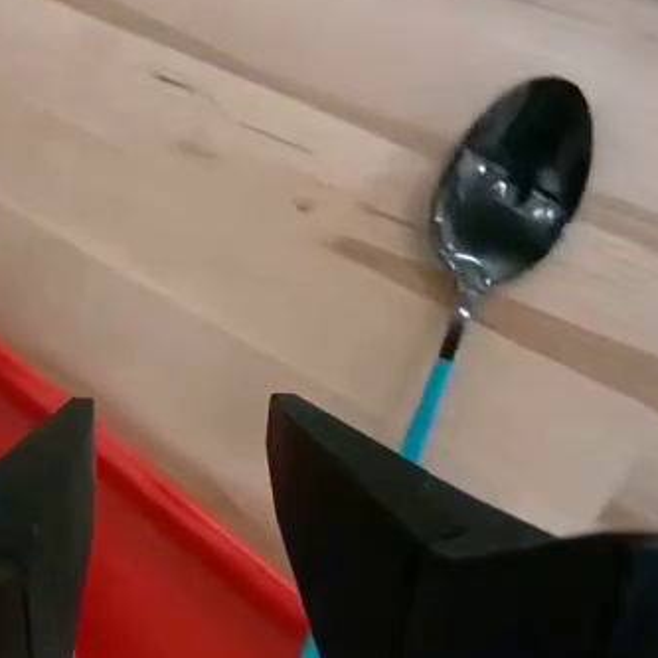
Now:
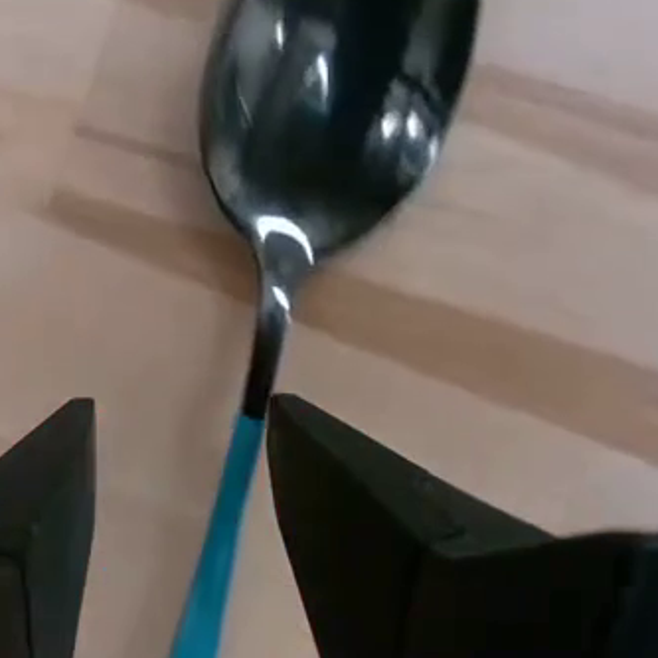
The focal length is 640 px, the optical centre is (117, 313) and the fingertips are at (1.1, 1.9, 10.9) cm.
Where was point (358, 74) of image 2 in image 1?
[522, 191]
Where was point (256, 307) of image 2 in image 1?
[452, 309]
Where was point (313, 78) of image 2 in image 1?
[497, 191]
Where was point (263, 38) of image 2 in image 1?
[473, 169]
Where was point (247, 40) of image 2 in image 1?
[464, 169]
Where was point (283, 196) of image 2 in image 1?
[476, 249]
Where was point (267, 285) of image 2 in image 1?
[460, 298]
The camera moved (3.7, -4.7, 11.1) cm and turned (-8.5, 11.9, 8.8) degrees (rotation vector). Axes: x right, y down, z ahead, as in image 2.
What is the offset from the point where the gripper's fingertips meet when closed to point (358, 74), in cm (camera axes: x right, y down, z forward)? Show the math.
In image 1: (522, 191)
Lens distortion: small, but the shift is too small to rely on once the turn is undone
Estimated depth ≈ 10.2 cm
Right of the camera = (x − centre x) × depth ÷ focal length = (358 − 117) × 10.2 ÷ 640 = 3.8 cm
Down from the camera = (y − centre y) × depth ÷ focal length = (74 − 313) × 10.2 ÷ 640 = -3.8 cm
From the fingertips = (right, down, depth) − fingertips = (3.8, -3.8, 10.2) − (1.1, 1.9, 10.9) = (2.7, -5.7, -0.7) cm
Between the fingers? no
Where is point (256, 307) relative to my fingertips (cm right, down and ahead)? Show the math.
In image 1: (452, 309)
Lens distortion: small
Corrected for the turn = (452, 309) rotated by (8.5, -11.9, -8.8) degrees = (290, 179)
Shift in y = 179 − 307 = -128 px
Pixels from centre = 179 − 313 = -134 px
Depth = (focal length × move down − pixels from centre × move ahead) ÷ shift = (640 × (-4.7) − (-134) × 11.1) ÷ (-128) = (-3008 − (-1487.4)) ÷ (-128) = -1520.6 ÷ (-128) = 11.9 cm
Right of the camera = (x − centre x) × depth ÷ focal length = (256 − 117) × 11.9 ÷ 640 = 2.6 cm
Down from the camera = (y − centre y) × depth ÷ focal length = (307 − 313) × 11.9 ÷ 640 = -0.1 cm
From the fingertips = (right, down, depth) − fingertips = (2.6, -0.1, 11.9) − (1.1, 1.9, 10.9) = (1.5, -2.0, 1.0) cm
Between the fingers? no
